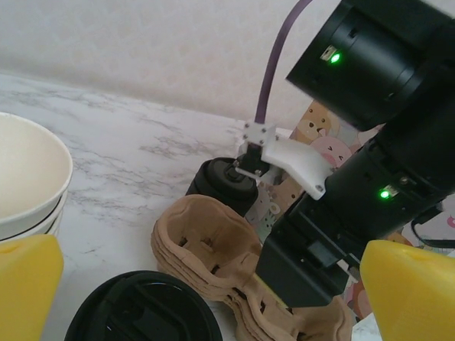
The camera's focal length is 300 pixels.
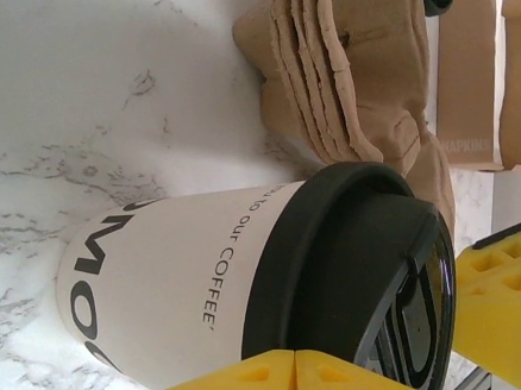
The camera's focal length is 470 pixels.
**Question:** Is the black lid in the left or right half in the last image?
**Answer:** Right

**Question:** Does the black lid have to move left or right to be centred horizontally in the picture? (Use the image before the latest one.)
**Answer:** Right

